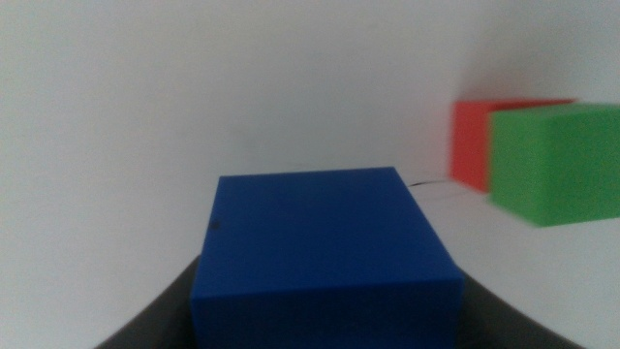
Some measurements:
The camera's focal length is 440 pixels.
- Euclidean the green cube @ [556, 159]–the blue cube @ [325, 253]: 12.3 centimetres
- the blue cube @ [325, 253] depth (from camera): 10.8 centimetres
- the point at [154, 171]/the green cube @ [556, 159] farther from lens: the point at [154, 171]
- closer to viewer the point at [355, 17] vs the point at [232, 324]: the point at [232, 324]
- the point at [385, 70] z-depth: 27.2 centimetres
